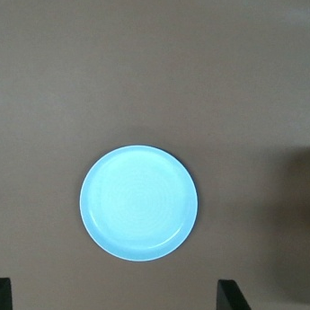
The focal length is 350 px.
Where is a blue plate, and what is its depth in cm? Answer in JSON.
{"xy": [138, 202], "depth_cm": 56.3}
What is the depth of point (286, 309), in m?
0.57
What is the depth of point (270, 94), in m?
0.54
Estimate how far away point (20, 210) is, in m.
0.58
